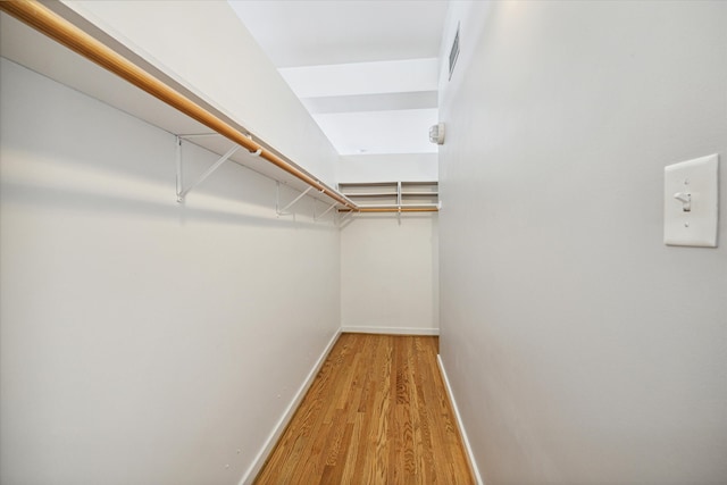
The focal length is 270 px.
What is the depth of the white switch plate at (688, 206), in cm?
32.8
